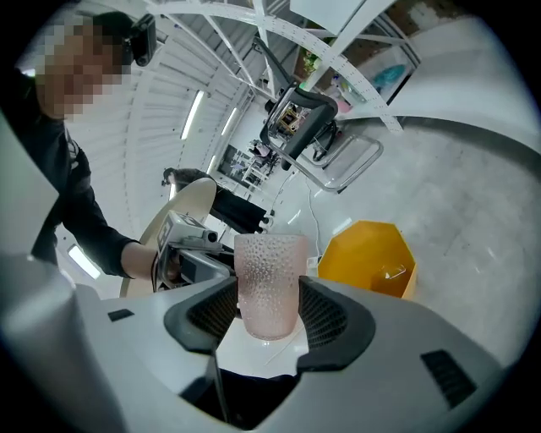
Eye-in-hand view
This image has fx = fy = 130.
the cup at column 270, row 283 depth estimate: 9.0 centimetres
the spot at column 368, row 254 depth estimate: 31.5 centimetres
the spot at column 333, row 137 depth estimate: 116.8 centimetres
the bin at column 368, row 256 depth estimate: 32.2 centimetres
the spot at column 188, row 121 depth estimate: 241.9 centimetres
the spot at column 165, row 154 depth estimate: 290.3 centimetres
